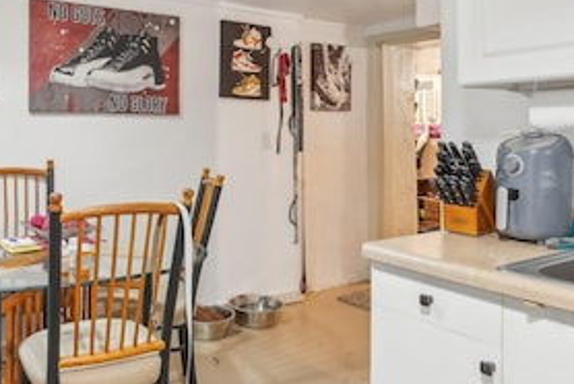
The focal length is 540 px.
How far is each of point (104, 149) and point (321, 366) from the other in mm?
1763

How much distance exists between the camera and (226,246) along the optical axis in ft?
12.7

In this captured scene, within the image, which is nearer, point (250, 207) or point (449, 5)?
point (449, 5)

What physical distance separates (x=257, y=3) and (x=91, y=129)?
4.75 feet

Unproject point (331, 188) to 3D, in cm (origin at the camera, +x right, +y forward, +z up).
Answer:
(32, 448, 5)

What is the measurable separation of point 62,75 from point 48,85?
107 millimetres

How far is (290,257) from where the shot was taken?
14.0 ft

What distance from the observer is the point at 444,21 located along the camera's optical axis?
2116mm

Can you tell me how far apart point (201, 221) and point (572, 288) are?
49.3 inches

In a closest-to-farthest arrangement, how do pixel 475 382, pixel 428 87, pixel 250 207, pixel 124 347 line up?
pixel 475 382 → pixel 124 347 → pixel 250 207 → pixel 428 87

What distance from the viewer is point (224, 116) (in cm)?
376

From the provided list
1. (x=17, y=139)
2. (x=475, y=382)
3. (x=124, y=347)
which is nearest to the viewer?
(x=475, y=382)

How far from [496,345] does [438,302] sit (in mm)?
167

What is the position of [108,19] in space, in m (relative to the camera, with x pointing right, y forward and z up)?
(-1.10, 3.11, 1.06)

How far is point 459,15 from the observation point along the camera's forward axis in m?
1.88

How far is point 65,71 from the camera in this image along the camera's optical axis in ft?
9.79

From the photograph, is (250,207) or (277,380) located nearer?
(277,380)

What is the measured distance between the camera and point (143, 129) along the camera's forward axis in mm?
3367

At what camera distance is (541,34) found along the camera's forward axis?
1.70m

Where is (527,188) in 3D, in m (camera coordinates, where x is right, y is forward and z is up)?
(0.72, 1.83, 0.02)

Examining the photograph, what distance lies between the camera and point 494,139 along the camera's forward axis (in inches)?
83.4

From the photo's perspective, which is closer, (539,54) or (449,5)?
(539,54)

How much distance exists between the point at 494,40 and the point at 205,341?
2.38 m
